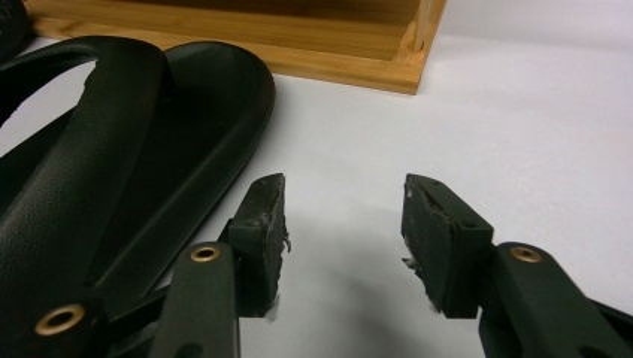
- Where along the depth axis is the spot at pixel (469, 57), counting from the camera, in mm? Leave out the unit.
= 226
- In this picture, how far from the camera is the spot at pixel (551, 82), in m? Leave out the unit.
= 0.200
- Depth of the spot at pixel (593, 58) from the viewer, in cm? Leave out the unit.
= 21.3
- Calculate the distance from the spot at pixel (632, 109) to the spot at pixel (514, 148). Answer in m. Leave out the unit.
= 0.077
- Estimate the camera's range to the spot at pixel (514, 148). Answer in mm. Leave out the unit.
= 166
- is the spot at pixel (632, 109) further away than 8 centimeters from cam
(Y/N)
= Y.
